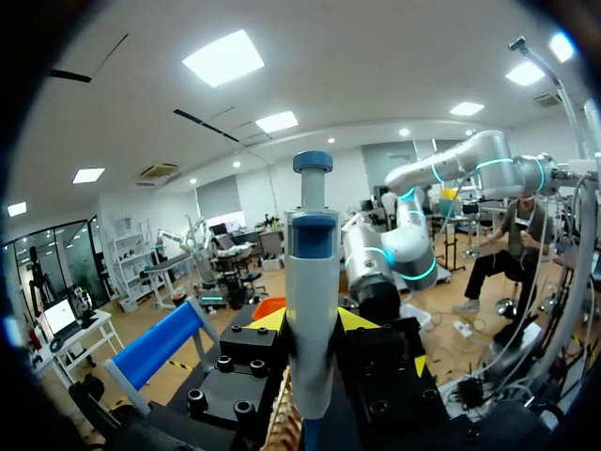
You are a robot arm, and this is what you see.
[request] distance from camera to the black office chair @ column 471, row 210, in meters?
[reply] 2.494
